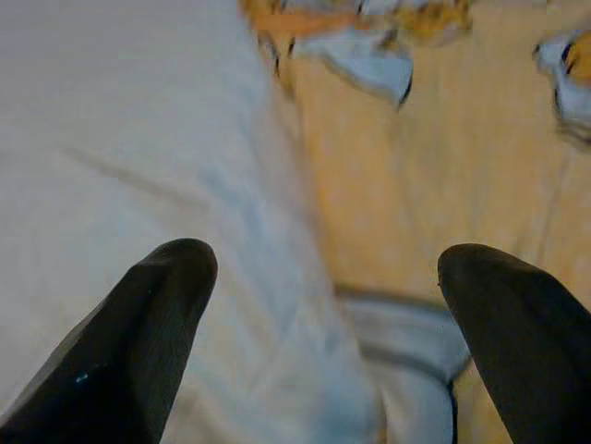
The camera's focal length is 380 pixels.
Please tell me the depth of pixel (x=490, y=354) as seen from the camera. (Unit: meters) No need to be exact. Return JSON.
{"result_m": 0.08}
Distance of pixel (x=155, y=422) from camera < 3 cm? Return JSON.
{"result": false}
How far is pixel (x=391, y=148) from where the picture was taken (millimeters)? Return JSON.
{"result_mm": 307}
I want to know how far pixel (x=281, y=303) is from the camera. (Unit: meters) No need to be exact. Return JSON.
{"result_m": 0.27}
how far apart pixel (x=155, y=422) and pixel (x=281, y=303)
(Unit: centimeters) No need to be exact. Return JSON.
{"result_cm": 20}
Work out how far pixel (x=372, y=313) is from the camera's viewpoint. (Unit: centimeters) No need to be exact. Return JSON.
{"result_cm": 25}
